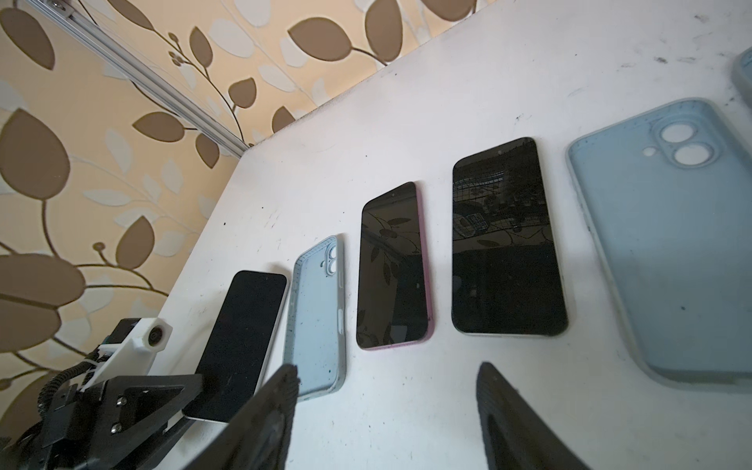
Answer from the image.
how much further forward from the gripper tips to the case at (314,338)
A) 0.129 m
B) 0.237 m
A)
How far should the end effector advance along its axis to be level with the purple-edged phone at (395,322)?
A) 0.034 m
B) 0.096 m
C) 0.057 m
B)
